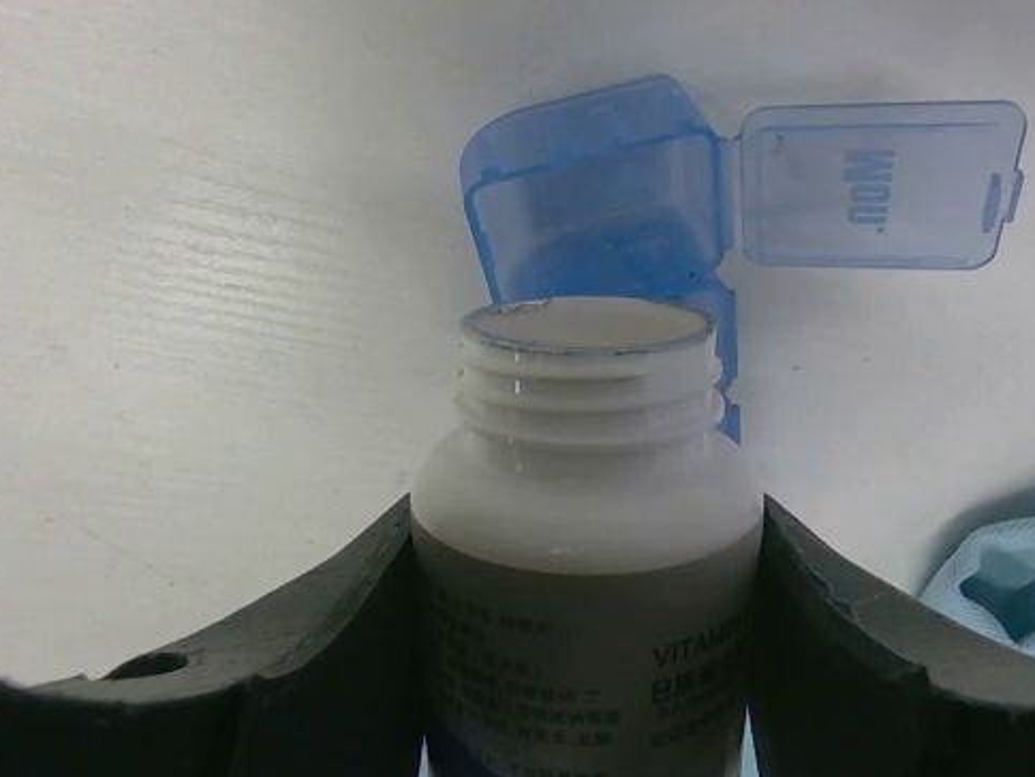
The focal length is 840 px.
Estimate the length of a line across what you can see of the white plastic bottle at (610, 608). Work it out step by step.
True span ≈ 4.3 cm
Endpoints: (422, 608), (747, 608)
Span in pixels = 747 - 422 = 325 px
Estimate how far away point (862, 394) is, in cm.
20.0
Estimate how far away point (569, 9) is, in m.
0.124
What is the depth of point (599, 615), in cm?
9.8
